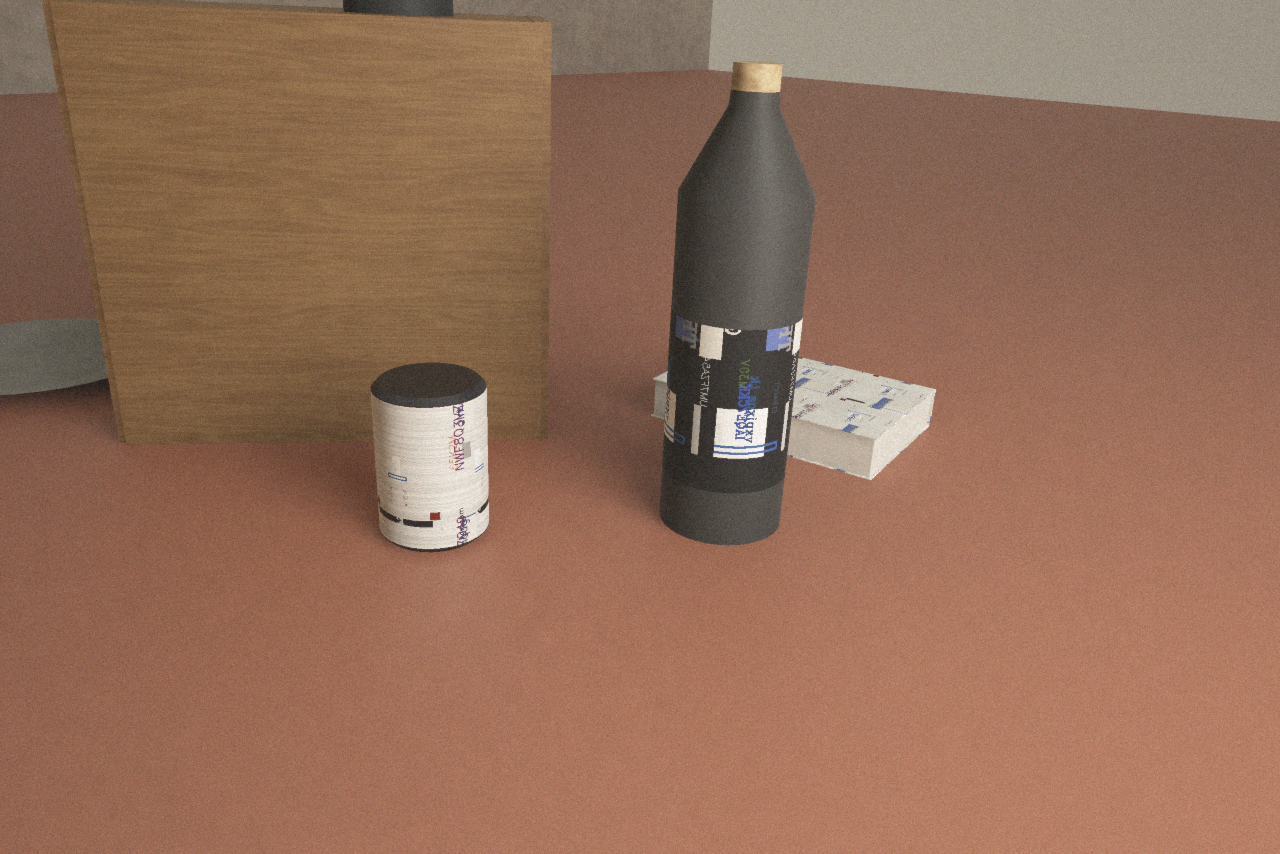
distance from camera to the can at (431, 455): 629 mm
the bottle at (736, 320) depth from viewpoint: 624 mm
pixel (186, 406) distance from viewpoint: 786 mm
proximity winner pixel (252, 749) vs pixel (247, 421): Pixel (252, 749)
